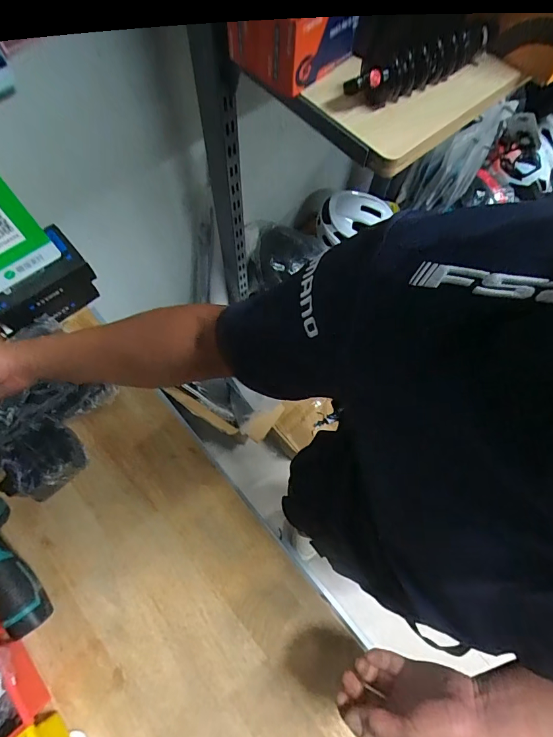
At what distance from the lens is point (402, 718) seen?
0.382 meters

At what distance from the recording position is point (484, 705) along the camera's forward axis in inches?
14.84

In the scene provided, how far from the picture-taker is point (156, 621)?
543 millimetres

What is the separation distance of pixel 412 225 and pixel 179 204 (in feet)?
2.215

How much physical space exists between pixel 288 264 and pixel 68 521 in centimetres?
72.9

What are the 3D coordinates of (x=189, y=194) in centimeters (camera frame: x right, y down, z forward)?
(-17.2, -34.6, 78.5)

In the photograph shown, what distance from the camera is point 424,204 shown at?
40.25 inches

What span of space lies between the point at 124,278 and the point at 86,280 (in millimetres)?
341

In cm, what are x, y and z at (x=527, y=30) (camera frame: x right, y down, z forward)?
(28.6, -38.5, 45.0)

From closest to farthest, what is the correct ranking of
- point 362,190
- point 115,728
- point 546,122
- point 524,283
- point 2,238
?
point 524,283 → point 115,728 → point 2,238 → point 362,190 → point 546,122

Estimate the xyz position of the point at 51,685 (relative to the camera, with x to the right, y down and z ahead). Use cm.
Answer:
(-29.0, 41.0, 51.1)

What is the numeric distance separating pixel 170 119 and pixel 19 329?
0.410 meters

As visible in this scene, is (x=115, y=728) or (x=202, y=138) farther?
(x=202, y=138)

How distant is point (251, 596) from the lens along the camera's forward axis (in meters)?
0.557

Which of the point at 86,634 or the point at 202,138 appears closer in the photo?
the point at 86,634

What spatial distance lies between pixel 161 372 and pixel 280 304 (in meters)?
0.181

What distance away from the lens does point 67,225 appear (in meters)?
0.872

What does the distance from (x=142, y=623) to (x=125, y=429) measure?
271mm

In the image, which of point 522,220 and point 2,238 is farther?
point 2,238

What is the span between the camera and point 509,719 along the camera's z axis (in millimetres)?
367

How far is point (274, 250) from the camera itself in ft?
3.255

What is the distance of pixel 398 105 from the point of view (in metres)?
0.430

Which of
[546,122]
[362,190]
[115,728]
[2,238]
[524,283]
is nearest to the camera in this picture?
[524,283]
